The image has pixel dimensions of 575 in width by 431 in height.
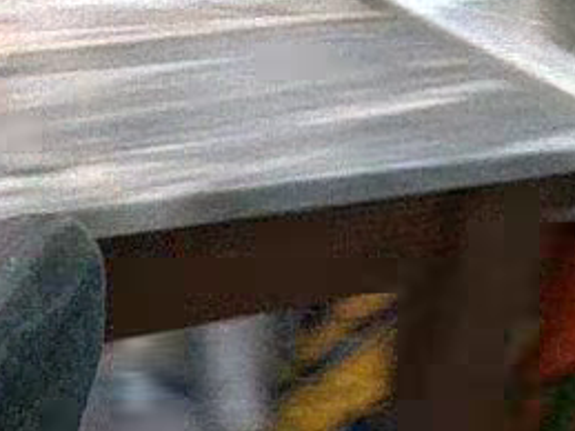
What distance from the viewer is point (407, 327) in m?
0.567

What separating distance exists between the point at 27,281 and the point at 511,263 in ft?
1.545

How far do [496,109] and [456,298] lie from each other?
0.368 feet

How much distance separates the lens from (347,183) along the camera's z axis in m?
0.426

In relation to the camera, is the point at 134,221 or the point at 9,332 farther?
the point at 134,221

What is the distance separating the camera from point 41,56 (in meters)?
0.532

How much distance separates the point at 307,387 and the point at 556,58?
46.0cm

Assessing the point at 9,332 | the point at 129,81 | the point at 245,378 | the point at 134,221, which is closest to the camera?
the point at 9,332

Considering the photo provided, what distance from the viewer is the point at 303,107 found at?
49.2cm

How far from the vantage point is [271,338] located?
98.2 centimetres

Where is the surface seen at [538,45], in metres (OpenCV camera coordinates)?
(0.185, -0.125, 0.653)

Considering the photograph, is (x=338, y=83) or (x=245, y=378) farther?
(x=245, y=378)

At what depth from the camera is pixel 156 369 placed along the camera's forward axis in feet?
3.219

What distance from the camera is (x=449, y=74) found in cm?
56.0

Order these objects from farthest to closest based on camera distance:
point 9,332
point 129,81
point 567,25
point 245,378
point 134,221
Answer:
point 245,378, point 567,25, point 129,81, point 134,221, point 9,332

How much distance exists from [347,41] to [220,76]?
0.119m

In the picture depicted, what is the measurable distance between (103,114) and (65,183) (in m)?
0.079

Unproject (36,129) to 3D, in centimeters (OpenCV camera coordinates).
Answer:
(-12.0, -4.1, 44.3)

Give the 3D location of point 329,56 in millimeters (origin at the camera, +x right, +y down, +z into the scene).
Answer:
(28, -101, 574)

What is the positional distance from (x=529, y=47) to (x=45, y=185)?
391 millimetres

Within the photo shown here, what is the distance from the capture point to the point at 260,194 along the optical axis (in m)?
0.410

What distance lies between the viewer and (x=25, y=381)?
3.02 inches
